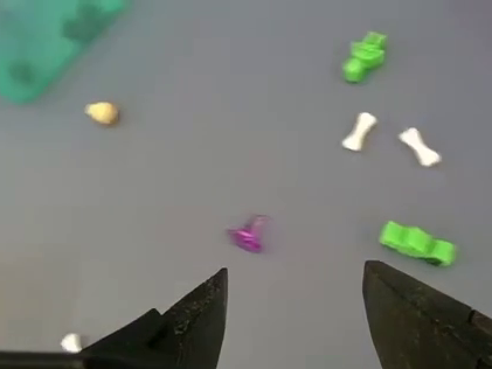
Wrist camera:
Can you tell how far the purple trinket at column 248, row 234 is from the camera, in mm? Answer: Looks like 223 millimeters.
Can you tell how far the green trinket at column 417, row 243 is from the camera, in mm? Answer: Looks like 184 millimeters.
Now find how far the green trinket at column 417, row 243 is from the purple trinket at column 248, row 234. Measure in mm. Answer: Estimated: 92 millimeters.
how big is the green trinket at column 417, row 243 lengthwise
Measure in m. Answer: Looks like 0.036 meters.
